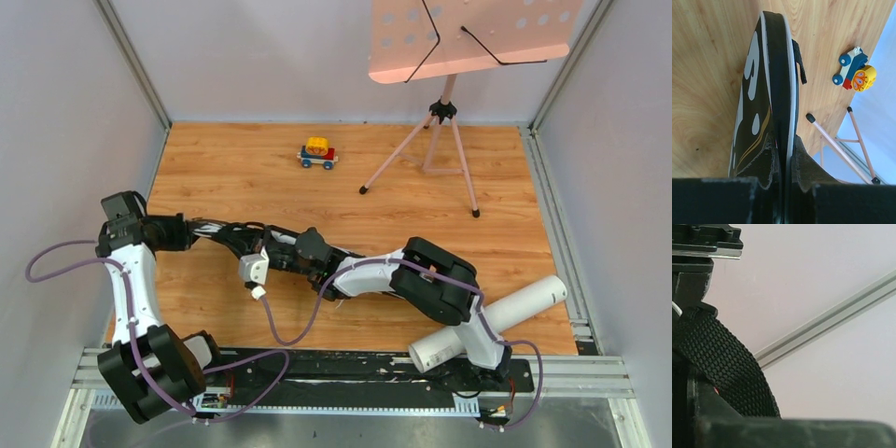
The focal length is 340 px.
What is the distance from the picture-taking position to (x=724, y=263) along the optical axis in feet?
1.75

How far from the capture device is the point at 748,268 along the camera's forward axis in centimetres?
56.3

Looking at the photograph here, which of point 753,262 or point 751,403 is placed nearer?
point 751,403

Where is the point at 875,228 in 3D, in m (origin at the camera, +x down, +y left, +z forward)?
(-0.181, -0.146, 0.617)

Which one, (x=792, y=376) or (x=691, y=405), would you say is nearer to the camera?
(x=691, y=405)

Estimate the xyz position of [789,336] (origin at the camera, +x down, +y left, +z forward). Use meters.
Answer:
(0.002, -0.008, 0.749)

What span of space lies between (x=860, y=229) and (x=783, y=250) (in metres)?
0.14

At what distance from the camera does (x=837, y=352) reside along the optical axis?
0.73 m

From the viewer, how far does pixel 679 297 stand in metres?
0.19

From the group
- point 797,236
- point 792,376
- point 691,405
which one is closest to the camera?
point 691,405

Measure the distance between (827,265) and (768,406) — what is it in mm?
546

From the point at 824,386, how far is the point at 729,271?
30.4 centimetres

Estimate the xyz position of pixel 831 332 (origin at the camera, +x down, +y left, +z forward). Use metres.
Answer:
(-0.009, -0.092, 0.753)

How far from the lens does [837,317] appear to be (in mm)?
744

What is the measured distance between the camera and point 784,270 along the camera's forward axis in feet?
1.98

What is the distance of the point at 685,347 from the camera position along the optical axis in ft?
0.38

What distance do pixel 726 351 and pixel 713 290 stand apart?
18.21 inches

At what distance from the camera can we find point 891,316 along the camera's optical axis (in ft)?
2.37

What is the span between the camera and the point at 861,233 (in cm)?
61.4

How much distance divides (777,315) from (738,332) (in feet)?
0.28

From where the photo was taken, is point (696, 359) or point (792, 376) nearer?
point (696, 359)

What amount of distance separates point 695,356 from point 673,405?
0.02 metres

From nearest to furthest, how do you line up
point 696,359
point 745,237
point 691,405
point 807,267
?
1. point 691,405
2. point 696,359
3. point 745,237
4. point 807,267
